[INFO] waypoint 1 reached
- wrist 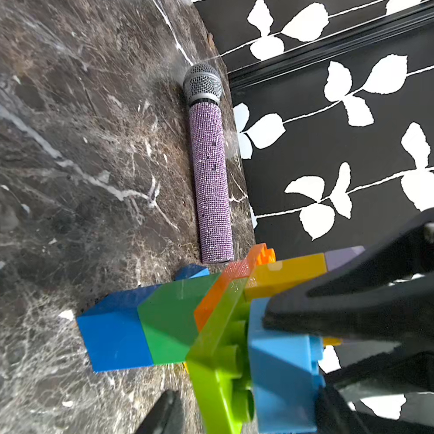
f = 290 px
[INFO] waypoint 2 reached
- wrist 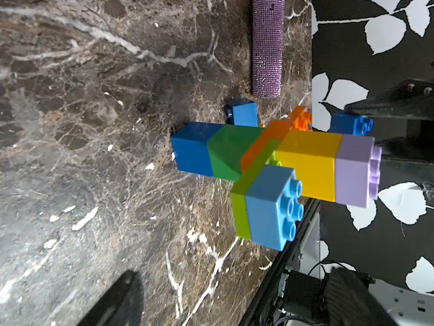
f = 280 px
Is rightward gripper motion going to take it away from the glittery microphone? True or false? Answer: False
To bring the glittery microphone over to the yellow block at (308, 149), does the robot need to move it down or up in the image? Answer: Down
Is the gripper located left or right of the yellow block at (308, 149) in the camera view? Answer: Left
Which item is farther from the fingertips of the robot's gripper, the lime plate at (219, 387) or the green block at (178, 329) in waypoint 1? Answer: The green block
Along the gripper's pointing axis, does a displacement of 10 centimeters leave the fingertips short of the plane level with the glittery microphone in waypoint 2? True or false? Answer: True
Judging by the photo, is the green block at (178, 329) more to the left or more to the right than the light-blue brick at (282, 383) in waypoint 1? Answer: Left
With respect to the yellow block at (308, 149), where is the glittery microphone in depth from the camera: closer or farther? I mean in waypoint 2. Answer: Farther
